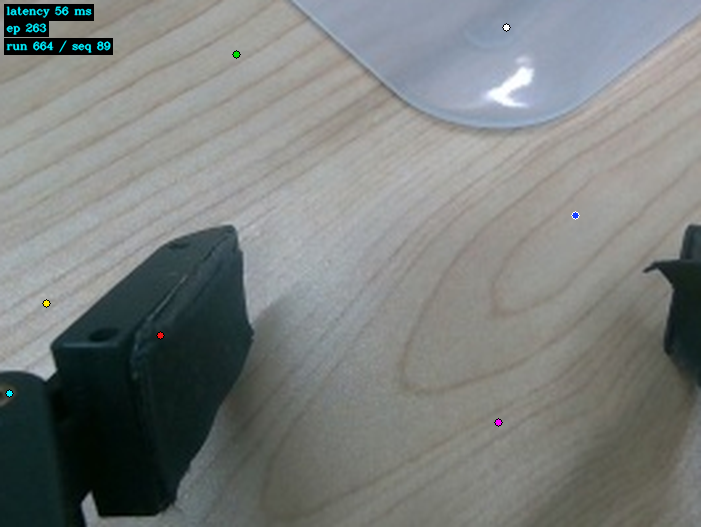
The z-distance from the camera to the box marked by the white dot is 0.134 m.
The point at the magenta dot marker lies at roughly 0.096 m from the camera.
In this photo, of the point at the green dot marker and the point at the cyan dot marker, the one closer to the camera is the point at the cyan dot marker.
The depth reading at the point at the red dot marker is 0.070 m.
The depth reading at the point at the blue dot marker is 0.112 m.
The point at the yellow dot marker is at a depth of 0.114 m.
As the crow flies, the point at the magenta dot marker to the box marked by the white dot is 0.093 m.
